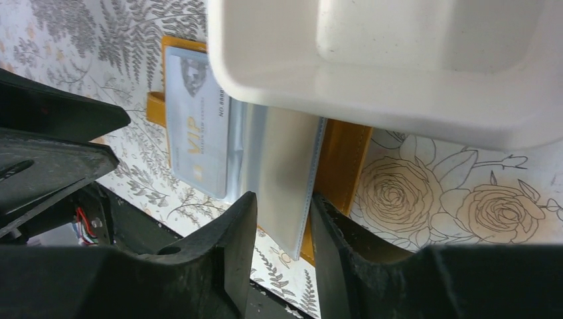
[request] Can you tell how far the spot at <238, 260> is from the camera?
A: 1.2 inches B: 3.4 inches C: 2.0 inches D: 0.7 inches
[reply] B
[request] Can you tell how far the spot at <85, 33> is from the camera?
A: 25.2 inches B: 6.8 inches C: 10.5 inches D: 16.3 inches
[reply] C
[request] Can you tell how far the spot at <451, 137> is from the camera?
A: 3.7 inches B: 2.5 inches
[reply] B
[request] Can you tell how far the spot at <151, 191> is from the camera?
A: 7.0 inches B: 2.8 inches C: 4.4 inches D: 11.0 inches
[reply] D
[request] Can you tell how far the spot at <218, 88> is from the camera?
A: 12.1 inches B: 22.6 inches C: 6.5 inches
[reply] C
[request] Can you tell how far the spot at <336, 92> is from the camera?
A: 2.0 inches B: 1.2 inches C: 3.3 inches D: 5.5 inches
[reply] C
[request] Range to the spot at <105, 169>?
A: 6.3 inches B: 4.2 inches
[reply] A
